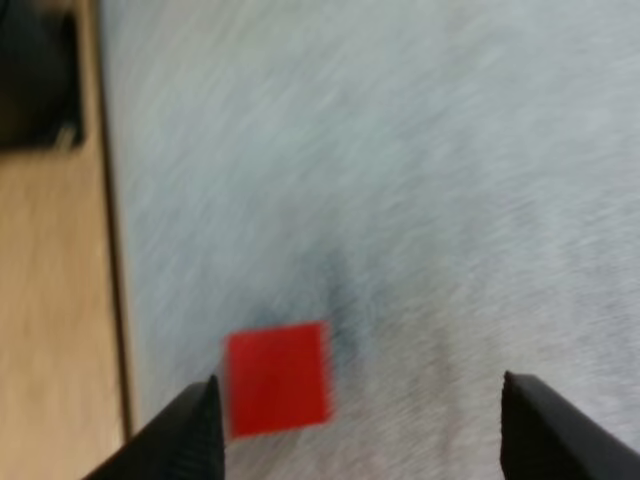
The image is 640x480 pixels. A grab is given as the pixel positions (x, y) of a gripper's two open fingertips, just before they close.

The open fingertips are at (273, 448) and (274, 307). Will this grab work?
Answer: Yes

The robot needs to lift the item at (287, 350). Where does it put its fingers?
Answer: [[208, 386], [344, 366]]

